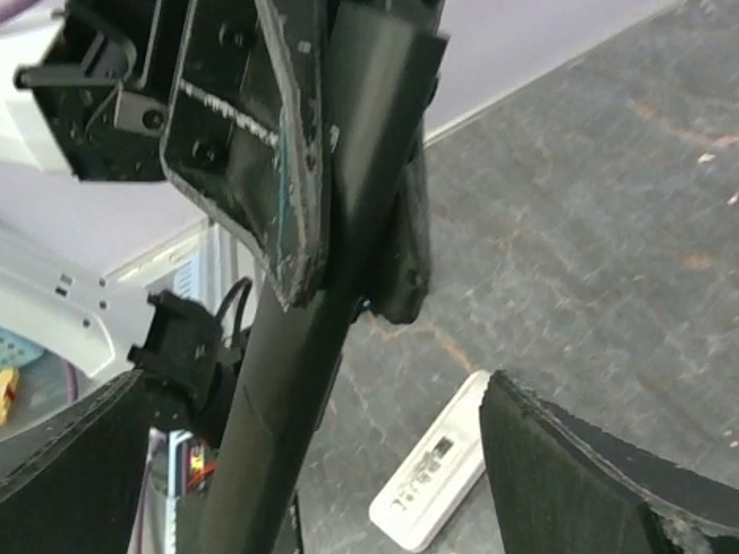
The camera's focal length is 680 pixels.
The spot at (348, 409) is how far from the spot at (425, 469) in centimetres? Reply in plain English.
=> The spot at (425, 469) and the spot at (348, 409) sit about 10.8 centimeters from each other.
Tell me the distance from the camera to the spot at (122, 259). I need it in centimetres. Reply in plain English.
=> Measured from the camera, the spot at (122, 259) is 83.6 centimeters away.
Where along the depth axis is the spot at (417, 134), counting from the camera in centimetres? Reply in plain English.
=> The z-distance from the camera to the spot at (417, 134) is 13.0 centimeters.
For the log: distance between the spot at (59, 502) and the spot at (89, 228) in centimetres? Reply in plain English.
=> In the real scene, the spot at (59, 502) and the spot at (89, 228) are separated by 76.5 centimeters, point to point.
